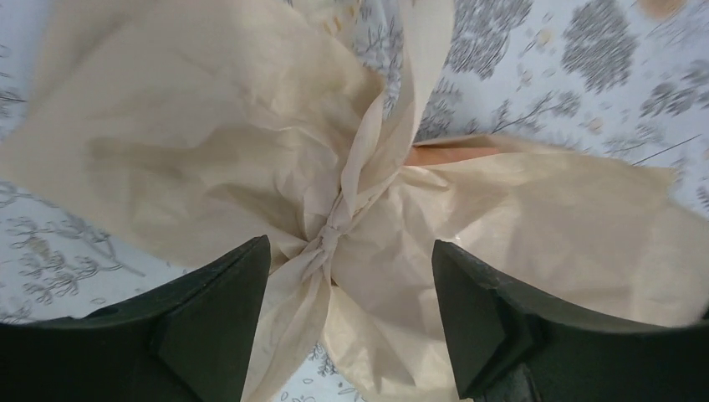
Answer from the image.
The camera sees the spot at column 686, row 303 at a depth of 18.2 cm.
The spot at column 315, row 186 sits 17.4 cm from the camera.
The segment joining the spot at column 629, row 210 and the spot at column 686, row 303 has a length of 7.0 cm.
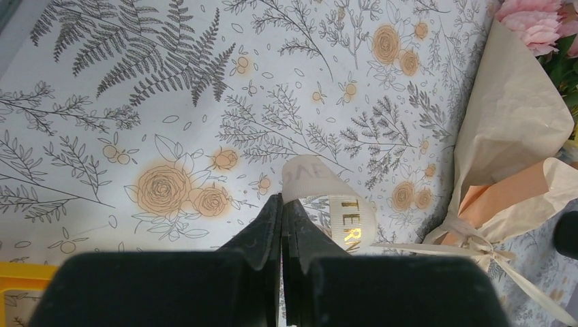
The camera sees the spot at column 470, row 142 at a depth of 36.2 cm.
The spot at column 352, row 118 sits 31.0 cm from the camera.
The segment joining the spot at column 191, row 242 and the spot at column 470, row 142 has a length of 34.3 cm.
